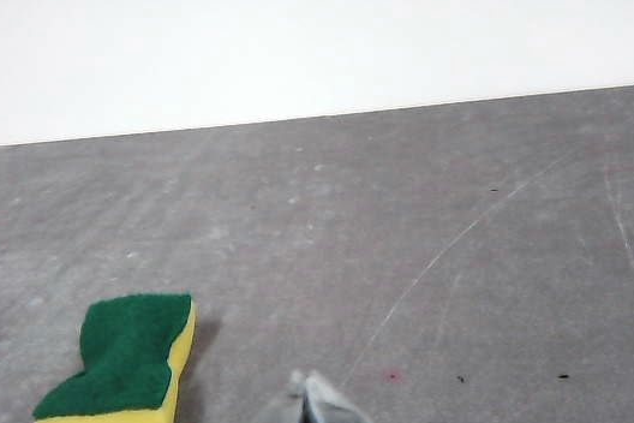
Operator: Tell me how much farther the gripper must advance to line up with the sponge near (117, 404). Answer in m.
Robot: about 0.12 m
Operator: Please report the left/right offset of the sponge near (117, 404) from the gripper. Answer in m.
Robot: left 0.09 m
